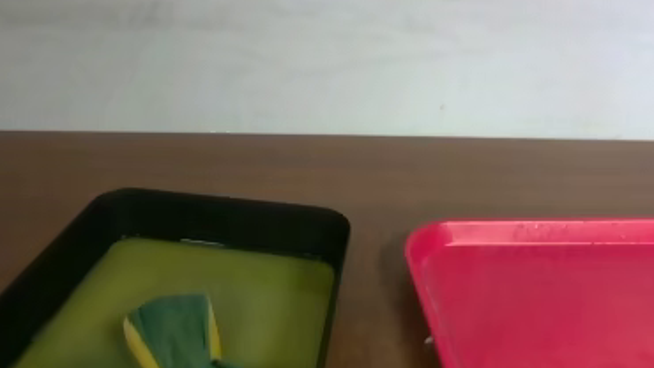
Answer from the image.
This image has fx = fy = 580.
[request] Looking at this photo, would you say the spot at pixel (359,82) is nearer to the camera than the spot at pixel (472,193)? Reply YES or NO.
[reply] NO.
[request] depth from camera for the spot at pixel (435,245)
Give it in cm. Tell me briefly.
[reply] 43.5 cm or so.
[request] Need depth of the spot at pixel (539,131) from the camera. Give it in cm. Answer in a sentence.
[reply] The camera is 63.2 cm from the spot at pixel (539,131).
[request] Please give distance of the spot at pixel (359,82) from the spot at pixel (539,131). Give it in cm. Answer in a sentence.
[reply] That's roughly 20.3 cm.
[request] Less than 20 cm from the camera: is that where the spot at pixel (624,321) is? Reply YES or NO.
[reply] NO.
